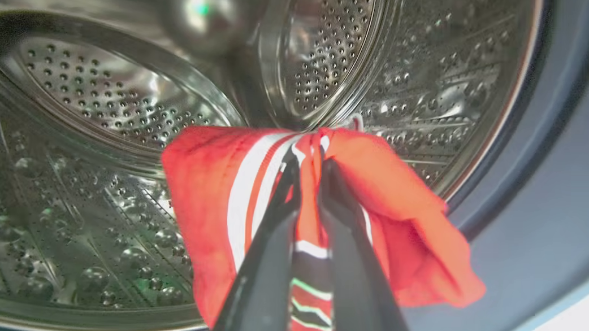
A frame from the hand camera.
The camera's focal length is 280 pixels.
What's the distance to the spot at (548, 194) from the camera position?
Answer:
5.8 inches
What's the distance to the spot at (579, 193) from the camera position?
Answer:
5.1 inches
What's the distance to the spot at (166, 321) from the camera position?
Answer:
8.5 inches
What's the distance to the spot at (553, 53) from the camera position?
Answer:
5.2 inches
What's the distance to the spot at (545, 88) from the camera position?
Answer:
5.5 inches
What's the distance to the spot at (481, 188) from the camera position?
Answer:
7.6 inches
